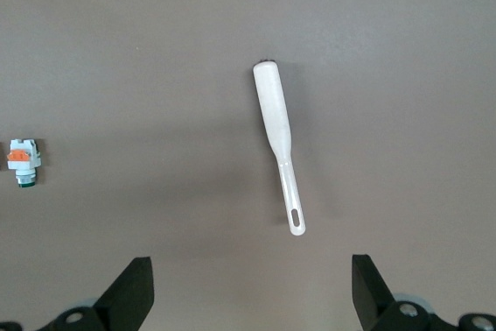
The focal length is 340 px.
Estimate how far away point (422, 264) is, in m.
0.630
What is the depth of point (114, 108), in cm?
58.2
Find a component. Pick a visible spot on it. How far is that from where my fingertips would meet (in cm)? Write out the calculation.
Where the fingertips would meet: at (252, 261), depth ≈ 16.4 cm
Component: at (24, 158), depth ≈ 56.8 cm
Forward = object depth - fingertip depth = 56.8 - 16.4 = 40.4 cm
Right of the fingertips ≈ -41.4 cm
Down from the fingertips ≈ -2.6 cm
Straight-line distance = sqrt(forward^2 + right^2 + down^2) = sqrt(40.4^2 + (-41.4)^2 + (-2.6)^2) = 57.9 cm
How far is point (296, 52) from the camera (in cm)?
56.1
